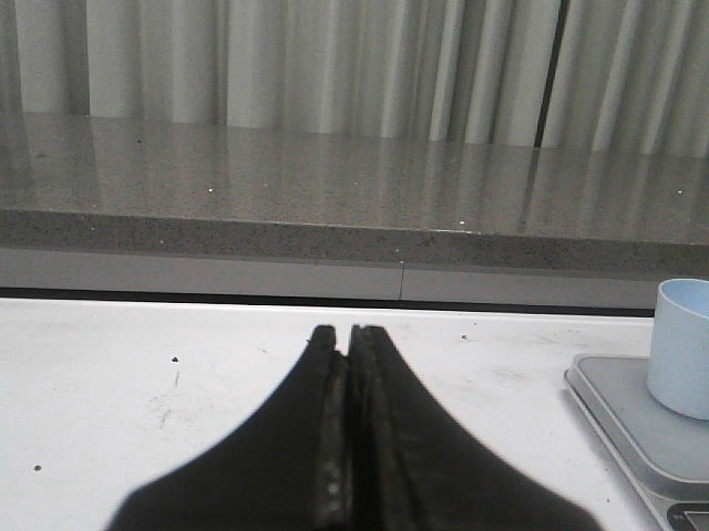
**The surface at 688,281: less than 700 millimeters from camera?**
Yes.

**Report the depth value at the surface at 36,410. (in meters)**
Approximately 0.404 meters.

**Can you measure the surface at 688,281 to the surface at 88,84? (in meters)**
Approximately 1.097 meters.

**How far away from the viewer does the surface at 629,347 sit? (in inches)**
Approximately 22.3 inches.

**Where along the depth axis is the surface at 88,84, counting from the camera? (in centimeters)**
Approximately 109.7 centimeters.

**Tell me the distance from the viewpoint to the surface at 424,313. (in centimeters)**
Approximately 60.7 centimeters.

